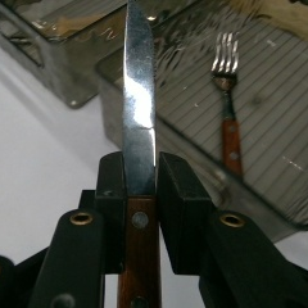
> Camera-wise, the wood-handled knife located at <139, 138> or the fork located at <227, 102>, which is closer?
The wood-handled knife
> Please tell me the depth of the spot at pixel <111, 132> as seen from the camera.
About 22.9 centimeters
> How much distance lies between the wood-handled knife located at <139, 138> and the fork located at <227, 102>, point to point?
About 18.9 centimeters
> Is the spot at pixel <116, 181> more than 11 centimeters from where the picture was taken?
No
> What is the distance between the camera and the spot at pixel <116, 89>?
About 17.5 centimeters
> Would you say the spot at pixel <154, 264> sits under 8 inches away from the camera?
Yes
